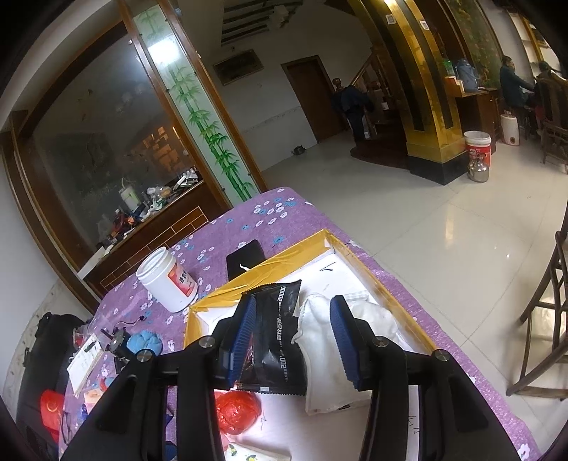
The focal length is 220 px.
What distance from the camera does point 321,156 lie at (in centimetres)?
355.2

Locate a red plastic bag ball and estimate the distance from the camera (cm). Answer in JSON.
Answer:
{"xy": [236, 408], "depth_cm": 15.3}

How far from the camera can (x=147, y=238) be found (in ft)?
3.59

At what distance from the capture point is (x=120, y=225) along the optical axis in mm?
1075

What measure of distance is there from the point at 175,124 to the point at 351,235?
1400mm

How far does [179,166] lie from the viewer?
3.750 ft

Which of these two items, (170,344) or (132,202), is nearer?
(170,344)

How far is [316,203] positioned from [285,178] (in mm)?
1270

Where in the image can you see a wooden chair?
(557, 353)

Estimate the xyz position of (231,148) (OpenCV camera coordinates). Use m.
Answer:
(-0.355, -0.585, 1.214)

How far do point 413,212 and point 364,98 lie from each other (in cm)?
194.7

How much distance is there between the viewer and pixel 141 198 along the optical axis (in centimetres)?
115.5

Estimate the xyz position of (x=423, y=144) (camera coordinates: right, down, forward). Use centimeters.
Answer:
(118.3, -87.7, 151.5)

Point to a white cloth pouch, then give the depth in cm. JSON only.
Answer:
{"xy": [319, 355], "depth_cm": 15.4}

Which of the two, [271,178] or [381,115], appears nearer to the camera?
[381,115]

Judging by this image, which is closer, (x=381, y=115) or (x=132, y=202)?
(x=132, y=202)

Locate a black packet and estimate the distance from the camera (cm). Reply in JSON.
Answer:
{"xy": [273, 340], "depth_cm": 19.4}

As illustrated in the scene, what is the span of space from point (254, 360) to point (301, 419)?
0.07m

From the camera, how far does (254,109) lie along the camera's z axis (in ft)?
12.32

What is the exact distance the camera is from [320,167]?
123.70 inches

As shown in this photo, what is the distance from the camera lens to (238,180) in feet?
4.31
